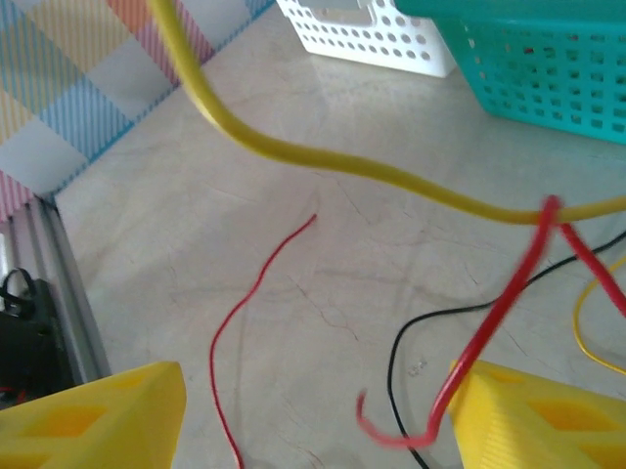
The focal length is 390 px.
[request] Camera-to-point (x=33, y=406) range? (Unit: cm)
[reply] 6.9
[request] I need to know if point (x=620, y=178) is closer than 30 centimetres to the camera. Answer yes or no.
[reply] Yes
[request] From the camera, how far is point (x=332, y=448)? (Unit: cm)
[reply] 20.1
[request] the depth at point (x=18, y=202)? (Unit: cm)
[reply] 55.4
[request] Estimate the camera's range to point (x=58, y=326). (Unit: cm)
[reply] 35.7
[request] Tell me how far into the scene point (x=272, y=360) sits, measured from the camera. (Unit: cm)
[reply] 24.5
